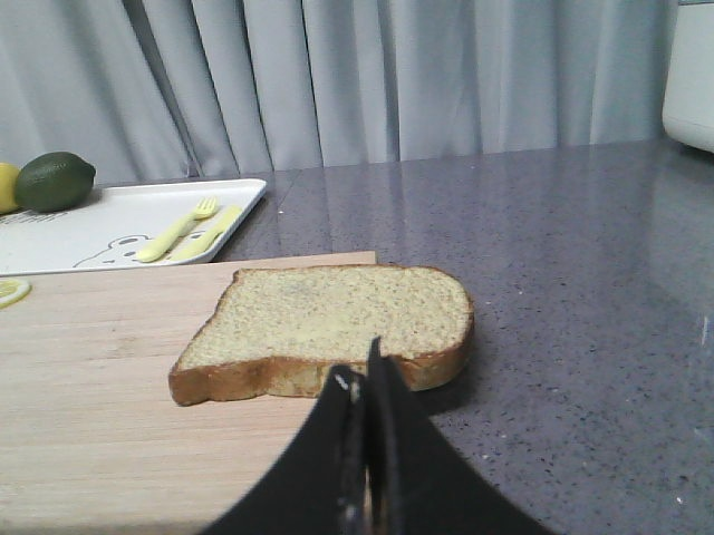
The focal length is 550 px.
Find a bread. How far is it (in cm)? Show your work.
Position in the image: (329, 323)
Edge pixels: (192, 339), (473, 320)
Apparent size = √((473 - 192)² + (339 - 320)²) = 282 px
Physical size ≈ 14.0 cm
Depth = focal length × physical size / apparent size = 550 × 14.0 / 282 = 27.3 cm
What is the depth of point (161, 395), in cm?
26.7
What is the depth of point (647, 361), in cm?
27.9
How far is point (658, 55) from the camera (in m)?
0.678
